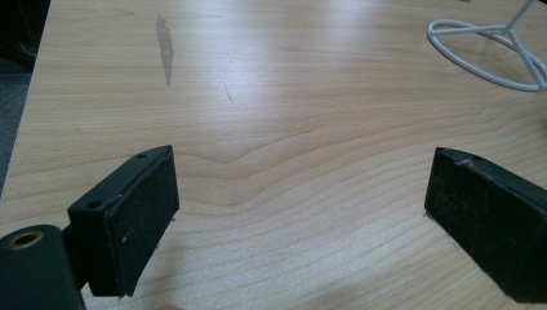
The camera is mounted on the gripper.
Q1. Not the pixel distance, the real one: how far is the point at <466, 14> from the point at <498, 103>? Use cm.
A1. about 23.8 centimeters

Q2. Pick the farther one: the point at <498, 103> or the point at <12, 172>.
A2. the point at <498, 103>

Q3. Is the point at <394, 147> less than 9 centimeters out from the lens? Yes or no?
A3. no

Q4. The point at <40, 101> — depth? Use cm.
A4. about 14.4 centimeters

